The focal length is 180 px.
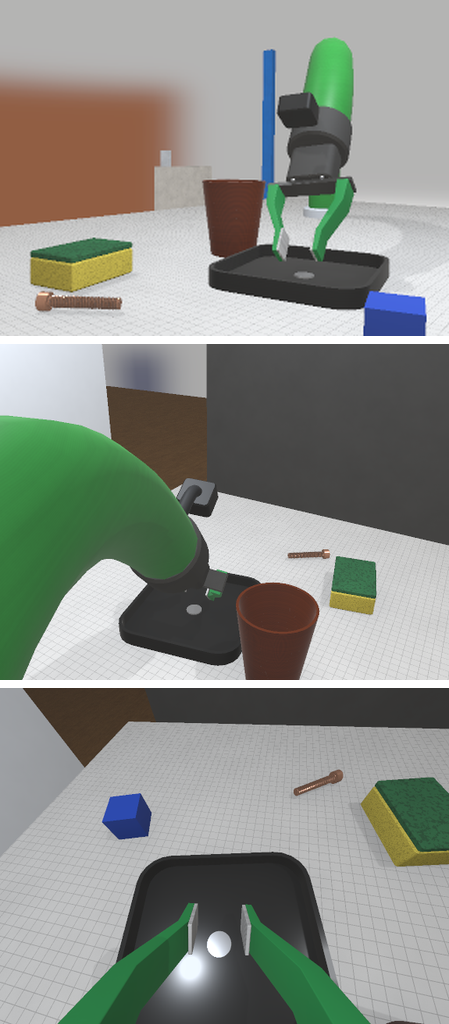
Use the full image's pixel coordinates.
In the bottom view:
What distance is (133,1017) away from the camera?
6.9 cm

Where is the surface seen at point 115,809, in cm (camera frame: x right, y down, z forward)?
(-12.2, -5.1, 20.2)

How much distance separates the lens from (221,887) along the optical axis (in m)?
0.174

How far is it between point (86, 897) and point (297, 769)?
0.312 meters

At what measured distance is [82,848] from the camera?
21.6cm

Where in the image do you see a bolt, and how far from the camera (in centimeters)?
[315, 784], 23.2 centimeters

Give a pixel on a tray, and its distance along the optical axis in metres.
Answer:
(234,979), 0.133 metres

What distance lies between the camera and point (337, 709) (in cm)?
40.4

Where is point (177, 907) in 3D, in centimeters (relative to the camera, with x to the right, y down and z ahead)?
(-4.5, 4.9, 16.6)

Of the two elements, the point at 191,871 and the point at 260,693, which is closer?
the point at 191,871

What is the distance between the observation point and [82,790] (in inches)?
10.92

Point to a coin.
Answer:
(218, 944)

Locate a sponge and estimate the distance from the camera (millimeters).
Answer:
[420,822], 162 millimeters

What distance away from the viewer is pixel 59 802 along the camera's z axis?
0.265 m

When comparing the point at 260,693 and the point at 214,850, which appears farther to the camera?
the point at 260,693

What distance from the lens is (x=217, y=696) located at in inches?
16.83

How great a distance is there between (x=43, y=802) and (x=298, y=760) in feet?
1.907

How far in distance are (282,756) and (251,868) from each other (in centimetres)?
20.9

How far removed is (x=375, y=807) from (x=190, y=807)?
215 millimetres

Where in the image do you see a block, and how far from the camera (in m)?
(127,817), 0.194 m

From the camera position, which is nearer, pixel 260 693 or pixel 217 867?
pixel 217 867

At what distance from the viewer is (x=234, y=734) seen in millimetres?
334
